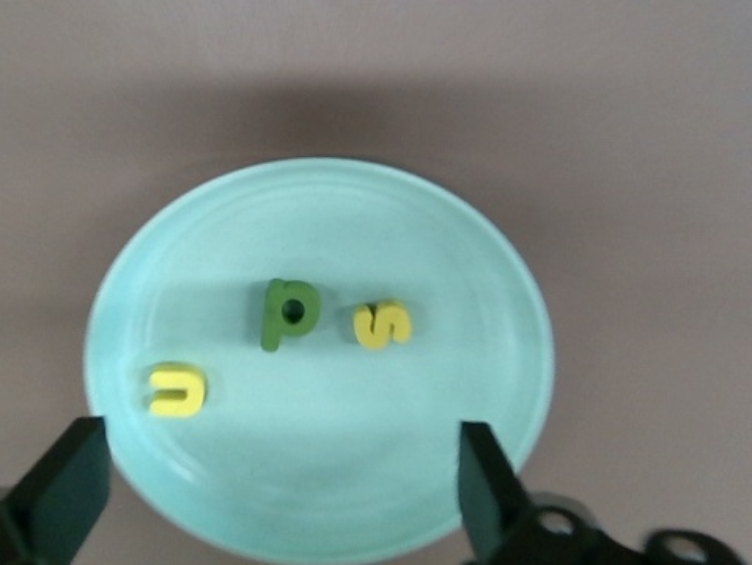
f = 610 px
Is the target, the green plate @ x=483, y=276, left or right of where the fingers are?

right

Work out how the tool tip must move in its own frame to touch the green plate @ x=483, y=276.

Right 7.7 centimeters, up 2.4 centimeters and forward 9.5 centimeters.

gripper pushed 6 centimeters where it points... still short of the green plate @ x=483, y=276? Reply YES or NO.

YES.

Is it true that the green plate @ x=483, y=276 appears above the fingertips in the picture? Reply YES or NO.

YES.

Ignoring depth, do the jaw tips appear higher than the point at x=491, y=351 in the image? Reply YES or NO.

NO.

